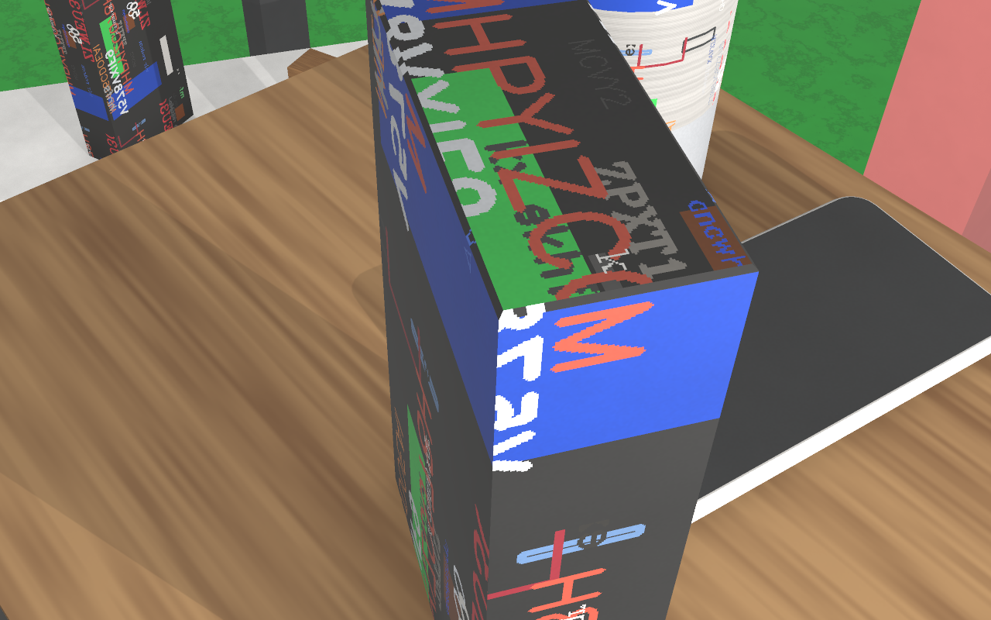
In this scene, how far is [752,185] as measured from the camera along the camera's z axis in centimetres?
40.0

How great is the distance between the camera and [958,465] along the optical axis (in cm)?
31.7

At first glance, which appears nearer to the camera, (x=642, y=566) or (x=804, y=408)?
(x=642, y=566)

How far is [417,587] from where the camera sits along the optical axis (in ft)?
0.941

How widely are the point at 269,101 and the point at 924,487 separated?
264 mm

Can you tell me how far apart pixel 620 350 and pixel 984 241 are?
137.0 centimetres

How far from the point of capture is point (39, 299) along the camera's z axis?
0.352 m

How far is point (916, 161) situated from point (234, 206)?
3.583ft

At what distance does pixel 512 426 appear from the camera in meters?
0.160

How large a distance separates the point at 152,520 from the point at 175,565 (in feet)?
0.052

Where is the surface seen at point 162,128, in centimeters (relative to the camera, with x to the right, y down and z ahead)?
(-29.4, -16.1, 100.8)

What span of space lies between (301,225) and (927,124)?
1062 millimetres

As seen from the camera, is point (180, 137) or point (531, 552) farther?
point (180, 137)

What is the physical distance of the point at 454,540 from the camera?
0.716ft

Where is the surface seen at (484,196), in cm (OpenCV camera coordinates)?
(-0.2, -1.6, 15.9)

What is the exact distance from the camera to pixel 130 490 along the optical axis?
30.4cm

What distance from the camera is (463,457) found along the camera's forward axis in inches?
7.49

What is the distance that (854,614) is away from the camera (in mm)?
285

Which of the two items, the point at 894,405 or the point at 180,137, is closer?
the point at 894,405

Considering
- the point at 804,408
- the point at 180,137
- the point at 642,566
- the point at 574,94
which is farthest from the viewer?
the point at 180,137

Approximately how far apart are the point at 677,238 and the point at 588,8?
2.28 inches

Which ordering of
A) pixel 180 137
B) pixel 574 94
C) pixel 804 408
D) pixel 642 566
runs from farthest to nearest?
pixel 180 137 → pixel 804 408 → pixel 642 566 → pixel 574 94

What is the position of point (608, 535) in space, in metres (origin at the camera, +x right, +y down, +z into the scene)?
(0.019, 0.037, 0.189)
